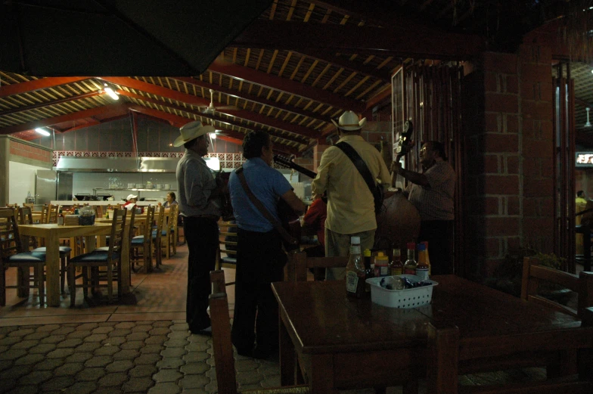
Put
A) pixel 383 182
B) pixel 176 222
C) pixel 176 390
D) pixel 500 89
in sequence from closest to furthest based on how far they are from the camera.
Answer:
pixel 176 390 < pixel 383 182 < pixel 500 89 < pixel 176 222

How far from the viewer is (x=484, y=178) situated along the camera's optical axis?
12.0ft

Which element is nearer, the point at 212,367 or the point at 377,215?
the point at 212,367

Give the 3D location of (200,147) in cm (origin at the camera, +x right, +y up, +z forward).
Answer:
(-75, 38, 324)

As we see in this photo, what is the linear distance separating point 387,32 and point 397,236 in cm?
182

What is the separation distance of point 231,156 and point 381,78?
37.3 ft

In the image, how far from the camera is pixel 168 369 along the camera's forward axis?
258 centimetres

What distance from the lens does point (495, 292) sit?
1.66 metres

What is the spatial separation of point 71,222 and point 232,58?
3631mm

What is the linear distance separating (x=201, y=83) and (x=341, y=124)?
6.23 meters

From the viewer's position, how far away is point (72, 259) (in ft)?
13.2

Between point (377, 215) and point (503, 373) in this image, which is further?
point (377, 215)

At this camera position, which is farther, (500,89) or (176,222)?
(176,222)

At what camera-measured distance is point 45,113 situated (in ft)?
44.6

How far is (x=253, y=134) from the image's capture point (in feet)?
9.07

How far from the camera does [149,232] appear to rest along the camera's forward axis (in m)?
5.92

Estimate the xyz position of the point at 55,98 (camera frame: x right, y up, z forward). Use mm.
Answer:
(-6985, 2851, 12039)

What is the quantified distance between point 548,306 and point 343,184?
1.46 meters

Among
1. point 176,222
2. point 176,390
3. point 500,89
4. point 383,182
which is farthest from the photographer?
point 176,222

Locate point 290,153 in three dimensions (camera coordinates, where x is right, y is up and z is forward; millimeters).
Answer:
(-227, 1546, 14633)

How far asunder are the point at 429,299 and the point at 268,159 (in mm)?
1623

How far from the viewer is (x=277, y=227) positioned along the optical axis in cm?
267

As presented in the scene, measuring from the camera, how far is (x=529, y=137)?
3777 mm
